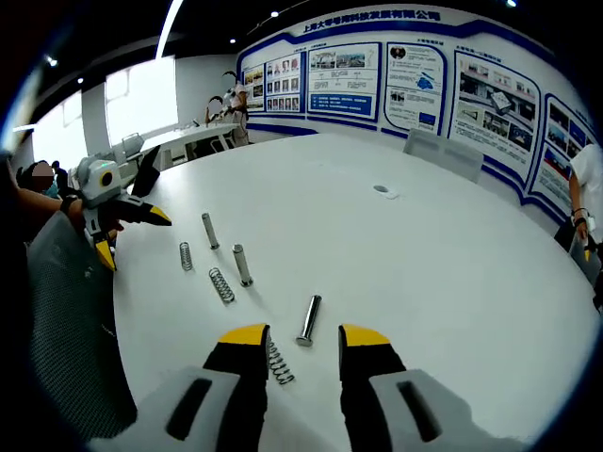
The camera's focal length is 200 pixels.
Estimate the distance from the camera to the spot at pixel (409, 109).
A) 160 centimeters B) 226 centimeters
Answer: A
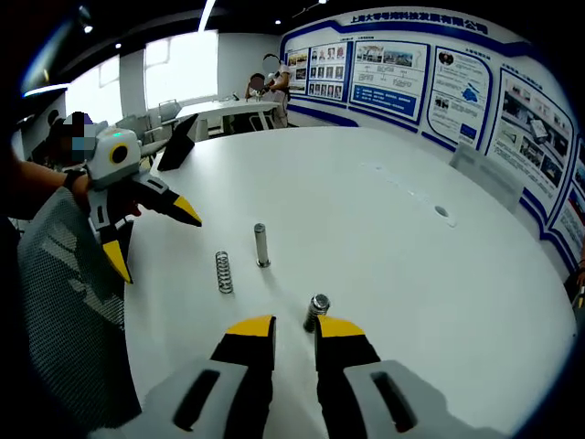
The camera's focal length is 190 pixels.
Estimate the distance from the camera to the spot at pixel (397, 157).
A) 22 centimeters B) 60 centimeters C) 99 centimeters D) 36 centimeters
Answer: B
